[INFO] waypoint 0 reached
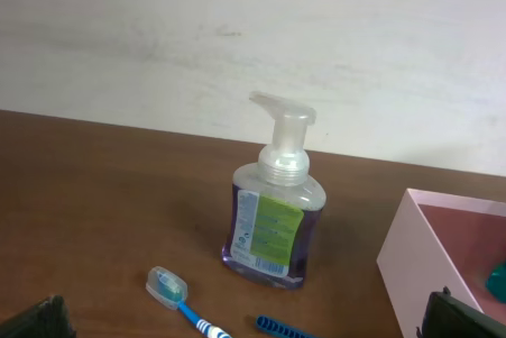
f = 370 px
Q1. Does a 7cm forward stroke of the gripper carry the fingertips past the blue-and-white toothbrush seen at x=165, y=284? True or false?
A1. false

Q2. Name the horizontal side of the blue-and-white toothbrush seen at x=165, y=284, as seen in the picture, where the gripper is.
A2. right

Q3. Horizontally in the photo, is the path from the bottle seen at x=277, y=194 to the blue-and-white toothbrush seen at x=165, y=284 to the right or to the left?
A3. left

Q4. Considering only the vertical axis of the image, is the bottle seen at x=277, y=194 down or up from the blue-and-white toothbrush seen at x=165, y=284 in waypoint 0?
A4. up

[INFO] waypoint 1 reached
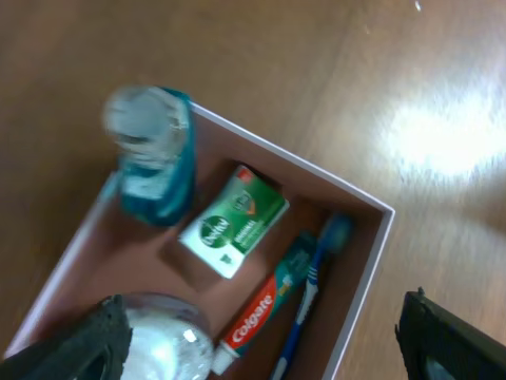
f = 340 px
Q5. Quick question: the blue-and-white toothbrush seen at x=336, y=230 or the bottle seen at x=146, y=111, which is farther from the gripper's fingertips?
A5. blue-and-white toothbrush

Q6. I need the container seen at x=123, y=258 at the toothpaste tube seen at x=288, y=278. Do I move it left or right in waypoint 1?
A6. right

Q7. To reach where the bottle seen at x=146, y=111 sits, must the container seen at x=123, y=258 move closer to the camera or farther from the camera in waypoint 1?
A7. closer

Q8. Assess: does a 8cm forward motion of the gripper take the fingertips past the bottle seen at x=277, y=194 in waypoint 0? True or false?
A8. false

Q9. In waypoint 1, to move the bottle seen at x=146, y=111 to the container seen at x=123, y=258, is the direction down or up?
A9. down

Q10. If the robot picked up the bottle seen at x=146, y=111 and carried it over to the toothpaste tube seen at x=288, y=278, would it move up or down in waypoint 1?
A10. down

